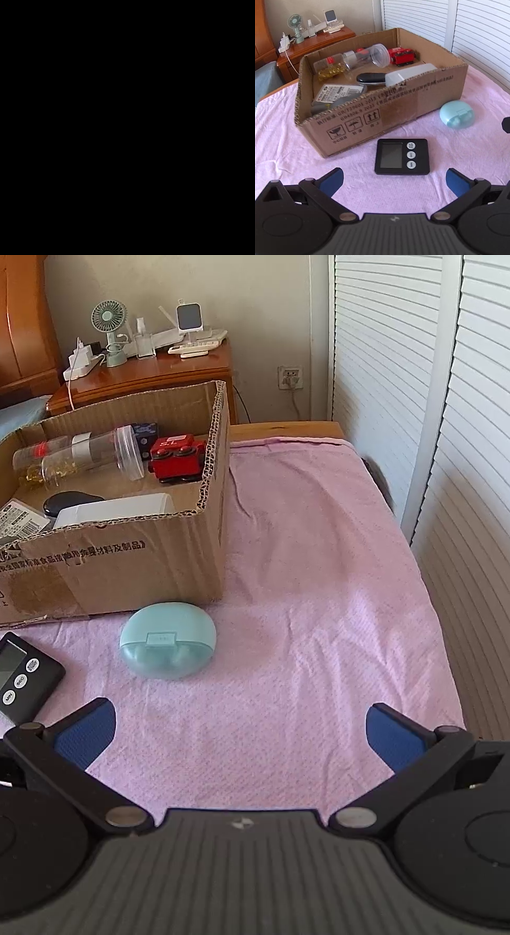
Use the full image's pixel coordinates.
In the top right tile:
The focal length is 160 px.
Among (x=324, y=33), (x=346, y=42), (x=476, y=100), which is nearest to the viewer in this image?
(x=476, y=100)

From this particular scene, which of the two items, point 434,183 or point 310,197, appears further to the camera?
point 434,183

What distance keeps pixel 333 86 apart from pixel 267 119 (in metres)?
0.18

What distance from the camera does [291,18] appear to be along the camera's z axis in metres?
0.71

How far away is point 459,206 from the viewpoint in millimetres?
62

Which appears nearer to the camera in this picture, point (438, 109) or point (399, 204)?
point (399, 204)

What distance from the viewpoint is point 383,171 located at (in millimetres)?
192

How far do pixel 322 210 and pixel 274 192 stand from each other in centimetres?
3.9

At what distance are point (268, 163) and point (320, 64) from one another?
0.711ft

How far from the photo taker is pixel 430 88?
0.21 meters

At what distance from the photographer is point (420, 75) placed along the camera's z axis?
186 millimetres

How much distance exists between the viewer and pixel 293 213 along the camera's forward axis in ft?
0.18

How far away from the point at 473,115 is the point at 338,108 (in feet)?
0.66

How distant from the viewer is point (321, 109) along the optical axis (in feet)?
0.67

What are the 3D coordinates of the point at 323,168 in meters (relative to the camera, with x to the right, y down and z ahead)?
(-0.084, 0.057, 0.211)

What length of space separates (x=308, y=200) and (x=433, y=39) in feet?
2.86

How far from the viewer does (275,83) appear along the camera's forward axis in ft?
2.22

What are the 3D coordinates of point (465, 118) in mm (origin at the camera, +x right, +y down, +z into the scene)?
(127, -15, 221)

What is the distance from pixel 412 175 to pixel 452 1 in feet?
2.15

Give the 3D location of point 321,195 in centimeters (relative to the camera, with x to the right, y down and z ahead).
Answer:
(-3.3, 3.6, 7.5)

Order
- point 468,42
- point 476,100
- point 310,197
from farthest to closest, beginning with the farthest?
point 468,42, point 476,100, point 310,197

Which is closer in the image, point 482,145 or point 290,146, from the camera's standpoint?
point 482,145

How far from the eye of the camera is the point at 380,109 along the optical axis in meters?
0.20
